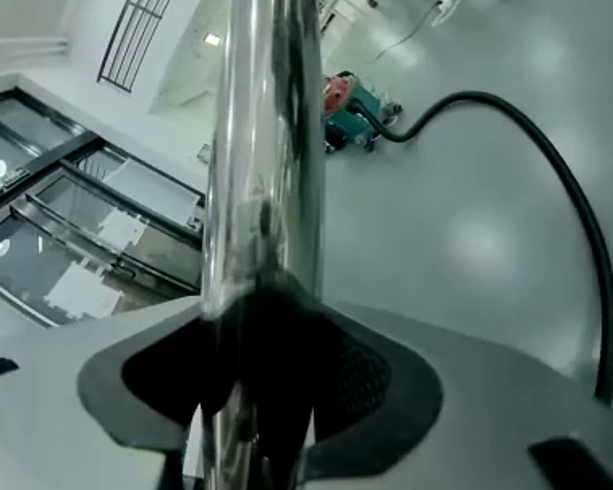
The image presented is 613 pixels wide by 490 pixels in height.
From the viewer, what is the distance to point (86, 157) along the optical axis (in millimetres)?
2511

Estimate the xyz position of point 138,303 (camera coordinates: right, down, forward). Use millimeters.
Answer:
(-1520, 622, 1998)

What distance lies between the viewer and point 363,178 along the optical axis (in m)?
1.47

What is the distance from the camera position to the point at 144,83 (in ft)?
10.32

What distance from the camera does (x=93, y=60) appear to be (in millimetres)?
2671

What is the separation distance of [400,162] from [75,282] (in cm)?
267.6

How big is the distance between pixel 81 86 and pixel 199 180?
9.517ft

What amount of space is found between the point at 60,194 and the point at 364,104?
3.18 m

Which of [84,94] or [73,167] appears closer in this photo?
[73,167]

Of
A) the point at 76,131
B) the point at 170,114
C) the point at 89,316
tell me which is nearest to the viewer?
the point at 89,316

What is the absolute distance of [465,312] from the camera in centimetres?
74.0

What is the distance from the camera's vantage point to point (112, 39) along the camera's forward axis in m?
2.51

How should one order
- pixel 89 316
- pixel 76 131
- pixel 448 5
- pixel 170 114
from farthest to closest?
1. pixel 170 114
2. pixel 76 131
3. pixel 89 316
4. pixel 448 5

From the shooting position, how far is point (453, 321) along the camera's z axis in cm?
76.3

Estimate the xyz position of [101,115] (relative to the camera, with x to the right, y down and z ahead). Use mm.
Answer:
(-3132, -1837, 2555)

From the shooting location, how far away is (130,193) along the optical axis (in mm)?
2685

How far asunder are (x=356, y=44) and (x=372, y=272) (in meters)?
2.99

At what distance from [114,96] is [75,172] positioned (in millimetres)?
2185

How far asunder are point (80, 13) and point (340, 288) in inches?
243.76

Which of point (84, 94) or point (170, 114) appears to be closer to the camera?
point (84, 94)

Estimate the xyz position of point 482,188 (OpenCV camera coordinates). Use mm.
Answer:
(648, -170, 807)

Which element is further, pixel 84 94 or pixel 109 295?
pixel 84 94

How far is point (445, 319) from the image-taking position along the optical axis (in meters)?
0.79
